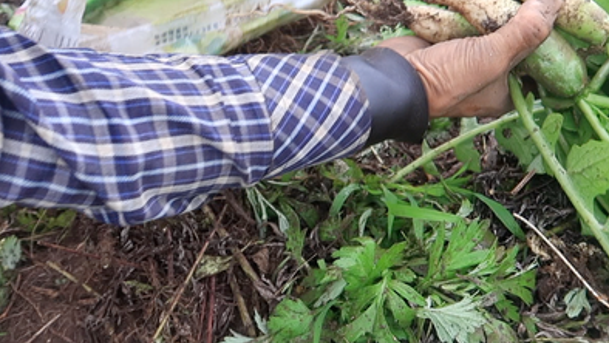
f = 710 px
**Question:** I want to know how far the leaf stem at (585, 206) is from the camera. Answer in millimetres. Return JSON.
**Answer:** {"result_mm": 536}

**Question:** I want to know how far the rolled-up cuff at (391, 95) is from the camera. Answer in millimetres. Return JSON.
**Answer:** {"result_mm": 541}

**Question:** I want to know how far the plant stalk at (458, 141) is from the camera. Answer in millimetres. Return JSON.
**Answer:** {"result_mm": 585}

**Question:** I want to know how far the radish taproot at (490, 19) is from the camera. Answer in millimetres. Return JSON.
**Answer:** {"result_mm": 594}

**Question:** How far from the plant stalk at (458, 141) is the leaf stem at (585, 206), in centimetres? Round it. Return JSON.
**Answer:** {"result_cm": 11}

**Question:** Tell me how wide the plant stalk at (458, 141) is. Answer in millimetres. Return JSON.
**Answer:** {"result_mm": 7}

